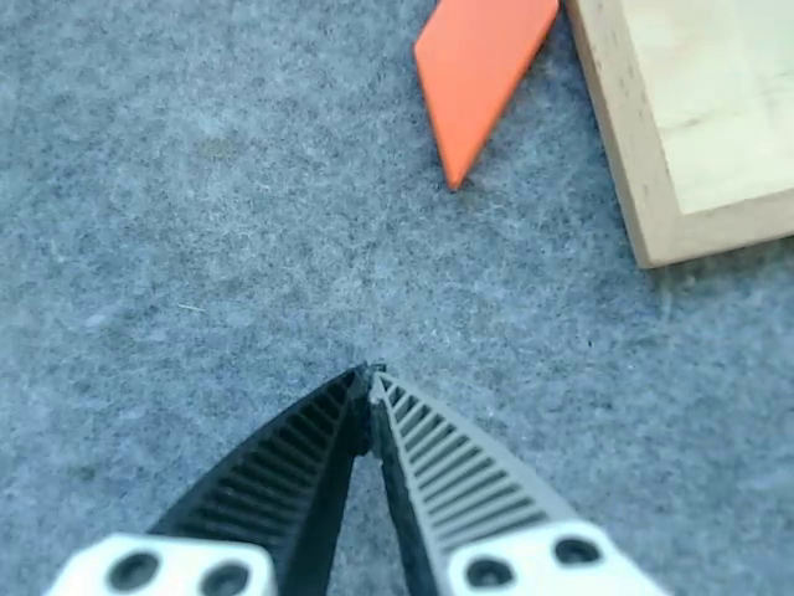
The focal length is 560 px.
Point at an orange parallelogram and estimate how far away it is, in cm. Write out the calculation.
Location: (479, 62)
Opposite edges: (416, 42), (510, 97)
Span in the image = √((510 − 416)² + (97 − 42)²) = 109 px
True span ≈ 2.5 cm
Depth = focal length × true span / span in the image = 560 × 2.5 / 109 = 12.8 cm
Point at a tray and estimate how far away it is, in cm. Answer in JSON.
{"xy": [633, 150], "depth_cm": 12.3}
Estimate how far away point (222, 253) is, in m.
0.140
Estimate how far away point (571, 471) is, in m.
0.125
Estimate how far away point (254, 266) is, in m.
0.139
